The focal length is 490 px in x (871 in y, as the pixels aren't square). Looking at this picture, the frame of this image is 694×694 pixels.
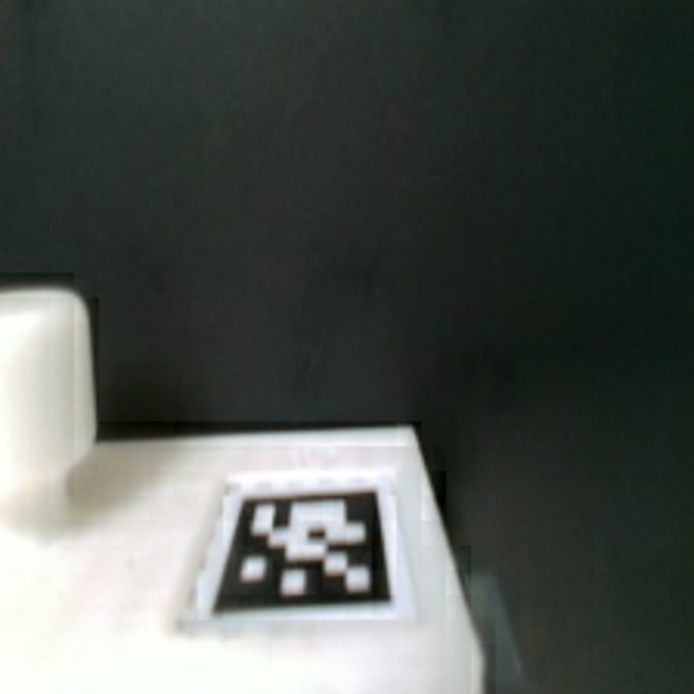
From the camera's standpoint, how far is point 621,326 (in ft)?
0.309

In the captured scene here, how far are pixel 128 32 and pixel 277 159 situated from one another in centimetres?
2.8

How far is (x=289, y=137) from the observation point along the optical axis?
0.088 meters

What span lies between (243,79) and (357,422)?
41 mm

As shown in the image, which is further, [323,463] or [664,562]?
[664,562]

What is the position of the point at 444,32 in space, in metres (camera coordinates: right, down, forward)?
(0.016, -0.031, 0.087)

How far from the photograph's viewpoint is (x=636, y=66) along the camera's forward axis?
88mm

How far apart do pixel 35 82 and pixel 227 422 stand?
4.7 cm

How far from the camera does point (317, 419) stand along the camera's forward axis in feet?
0.310

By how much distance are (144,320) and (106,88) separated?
0.078ft

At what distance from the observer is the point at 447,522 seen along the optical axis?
3.86 inches

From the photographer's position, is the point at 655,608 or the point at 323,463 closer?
the point at 323,463

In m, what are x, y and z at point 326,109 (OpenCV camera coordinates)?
(-0.004, -0.023, 0.088)

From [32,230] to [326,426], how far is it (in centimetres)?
5.7

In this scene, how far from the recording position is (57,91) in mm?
86

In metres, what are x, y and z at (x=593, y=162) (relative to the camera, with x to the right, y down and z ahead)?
(0.044, -0.018, 0.090)

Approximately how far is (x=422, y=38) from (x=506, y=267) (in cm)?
2.8

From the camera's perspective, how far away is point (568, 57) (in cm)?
8.8

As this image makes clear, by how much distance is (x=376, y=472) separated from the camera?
7.7cm

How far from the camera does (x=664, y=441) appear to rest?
0.319 ft
